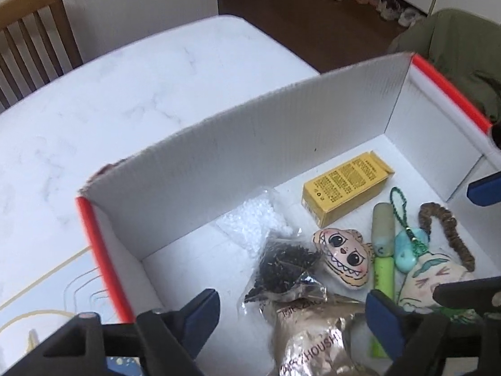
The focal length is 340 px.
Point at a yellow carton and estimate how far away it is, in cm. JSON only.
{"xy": [333, 194], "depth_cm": 27.3}
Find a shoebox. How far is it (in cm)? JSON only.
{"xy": [150, 208], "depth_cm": 22.5}
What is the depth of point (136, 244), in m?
0.243
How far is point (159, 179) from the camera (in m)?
0.210
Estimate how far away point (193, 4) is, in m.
1.039
